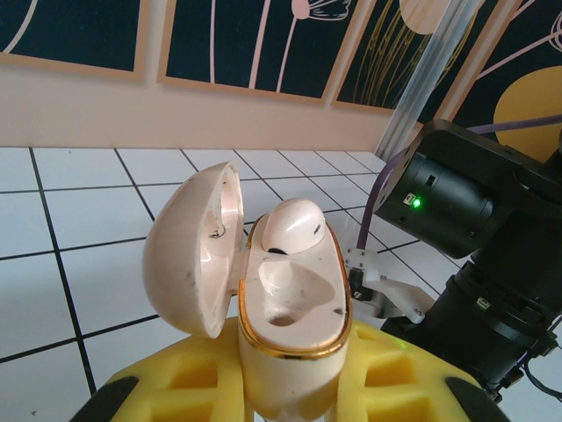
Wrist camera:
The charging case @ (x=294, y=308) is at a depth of 7.0 centimeters.
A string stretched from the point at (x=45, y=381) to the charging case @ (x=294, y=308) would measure 24.2 centimeters.
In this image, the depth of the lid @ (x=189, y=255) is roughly 5.6 centimeters.
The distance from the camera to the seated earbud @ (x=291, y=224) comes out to 8.1 centimeters.
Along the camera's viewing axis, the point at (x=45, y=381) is 22.8 centimeters out.
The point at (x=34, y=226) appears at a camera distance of 33.3 centimeters.
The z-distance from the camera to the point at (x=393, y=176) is 21.9 centimeters.
